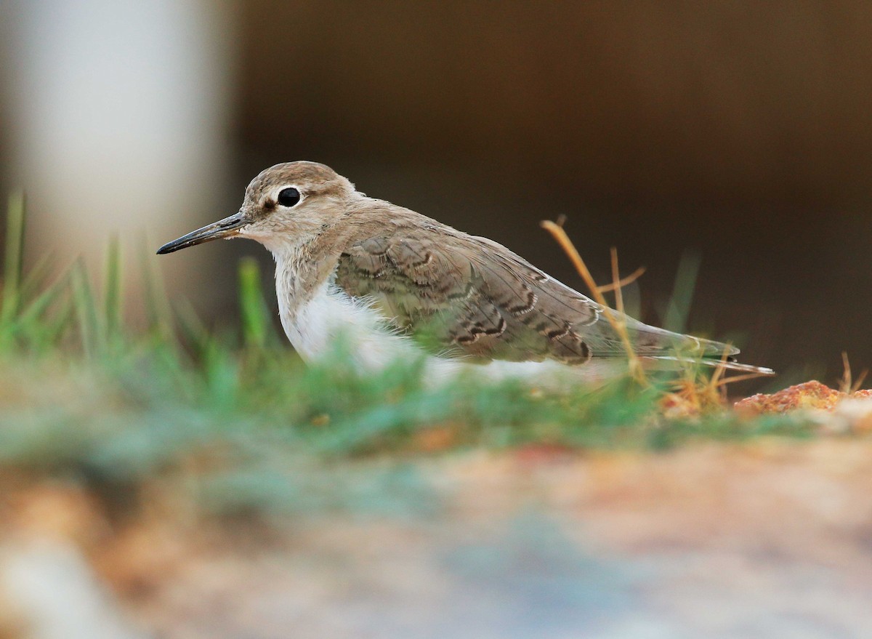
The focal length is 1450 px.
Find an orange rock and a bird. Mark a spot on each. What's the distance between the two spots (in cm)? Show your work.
Orange rock: pixel (792, 399), depth ~ 40.6 cm
Bird: pixel (427, 287), depth ~ 44.4 cm
Offset across the image ~ 10.7 cm
Depth offset = 44.4 - 40.6 = 3.8 cm
Total distance = sqrt(offset across the image**2 + depth offset**2) = sqrt(10.7**2 + 3.8**2) = 11.4 cm
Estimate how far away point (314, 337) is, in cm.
43.7
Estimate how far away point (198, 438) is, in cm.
30.6
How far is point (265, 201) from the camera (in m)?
0.480
